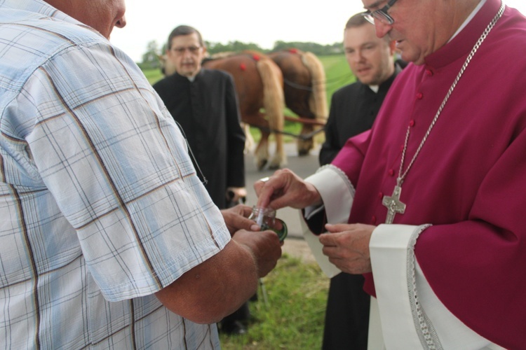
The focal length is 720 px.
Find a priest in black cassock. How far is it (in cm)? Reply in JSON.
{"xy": [208, 126], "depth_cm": 397.6}
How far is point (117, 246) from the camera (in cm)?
268.9
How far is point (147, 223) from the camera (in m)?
2.686
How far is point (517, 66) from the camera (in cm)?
291.8
